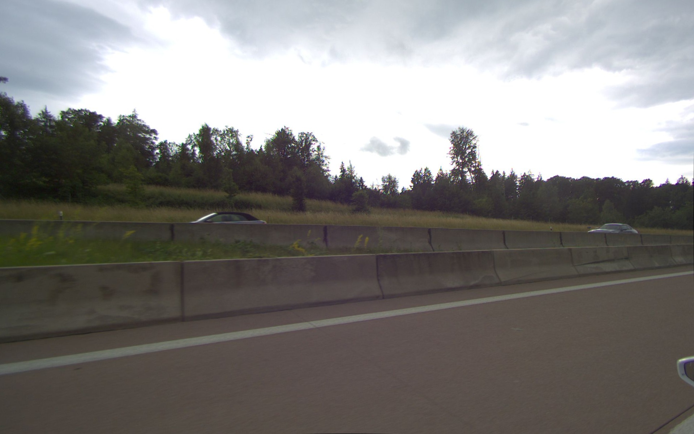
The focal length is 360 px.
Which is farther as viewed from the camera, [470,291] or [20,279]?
[470,291]

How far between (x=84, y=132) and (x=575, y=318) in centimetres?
4294

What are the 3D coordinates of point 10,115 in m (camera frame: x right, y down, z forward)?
(-28.97, -8.54, 30.40)

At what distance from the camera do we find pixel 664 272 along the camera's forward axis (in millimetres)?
11051

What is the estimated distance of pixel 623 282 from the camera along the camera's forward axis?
8895mm

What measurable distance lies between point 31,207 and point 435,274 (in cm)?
3031

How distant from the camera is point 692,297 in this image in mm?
7347

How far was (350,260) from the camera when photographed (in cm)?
673

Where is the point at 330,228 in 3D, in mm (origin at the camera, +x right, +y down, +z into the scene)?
(-492, 216, 9112)

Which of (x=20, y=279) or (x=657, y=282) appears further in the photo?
(x=657, y=282)

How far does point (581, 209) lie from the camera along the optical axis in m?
79.5

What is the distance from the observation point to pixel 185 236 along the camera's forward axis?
24.1 feet

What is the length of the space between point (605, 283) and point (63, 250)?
442 inches

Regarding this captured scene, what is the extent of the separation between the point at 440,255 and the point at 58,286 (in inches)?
264

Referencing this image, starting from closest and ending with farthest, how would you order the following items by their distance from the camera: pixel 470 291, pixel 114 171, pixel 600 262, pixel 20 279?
pixel 20 279, pixel 470 291, pixel 600 262, pixel 114 171

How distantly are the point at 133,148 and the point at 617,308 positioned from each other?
6031 centimetres

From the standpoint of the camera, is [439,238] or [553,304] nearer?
[553,304]

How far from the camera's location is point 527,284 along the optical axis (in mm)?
8376

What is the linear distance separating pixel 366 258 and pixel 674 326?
4.82 m

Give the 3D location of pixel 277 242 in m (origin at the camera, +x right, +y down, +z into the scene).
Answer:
(-1.63, 0.49, 8.02)

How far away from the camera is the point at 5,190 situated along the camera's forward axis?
1223 inches

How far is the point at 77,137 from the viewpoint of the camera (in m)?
35.5

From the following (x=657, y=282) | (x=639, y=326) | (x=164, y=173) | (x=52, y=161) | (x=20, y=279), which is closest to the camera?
(x=20, y=279)
